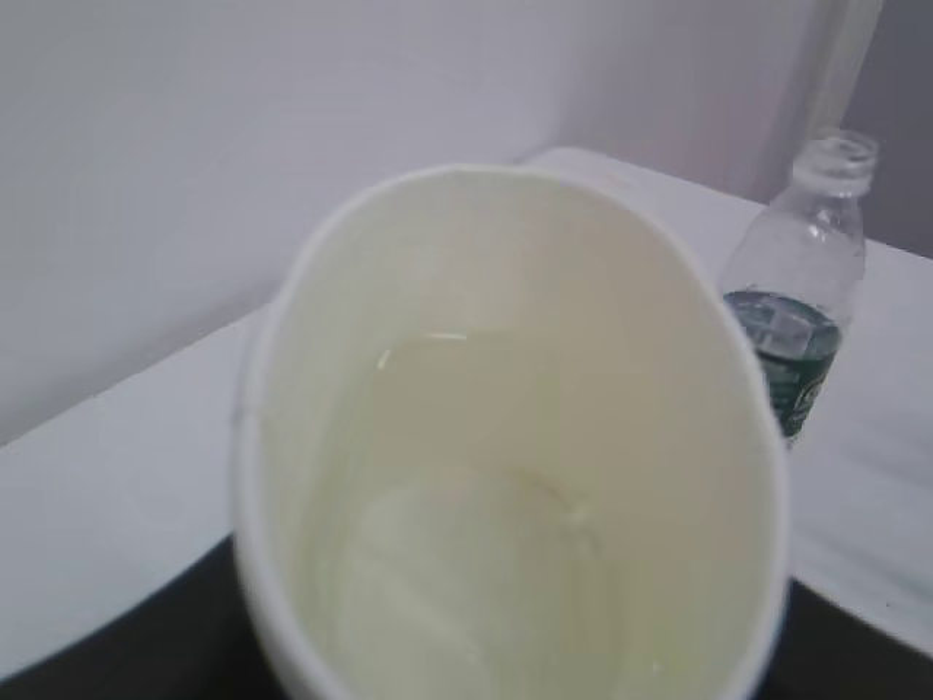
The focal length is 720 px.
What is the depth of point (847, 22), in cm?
128.3
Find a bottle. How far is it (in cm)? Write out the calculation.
Pixel: (792, 276)
Opposite edges: (737, 249), (853, 303)
Apparent size = sqrt((853 - 737)**2 + (303 - 249)**2) = 128 px
True size ~ 5.6 cm
Depth = focal length * true size / apparent size = 720 * 5.6 / 128 = 31.5 cm
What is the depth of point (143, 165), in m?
0.358
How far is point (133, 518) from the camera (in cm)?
33.8
